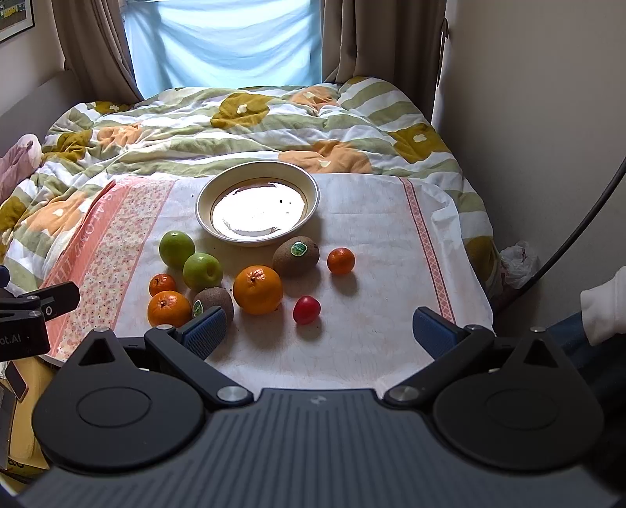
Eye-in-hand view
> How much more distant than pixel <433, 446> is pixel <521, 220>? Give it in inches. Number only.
29.6
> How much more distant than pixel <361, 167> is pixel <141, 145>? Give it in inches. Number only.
5.1
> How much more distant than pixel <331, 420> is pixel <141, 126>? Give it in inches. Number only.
38.6
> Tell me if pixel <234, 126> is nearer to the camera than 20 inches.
no
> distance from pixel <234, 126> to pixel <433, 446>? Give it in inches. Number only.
44.3
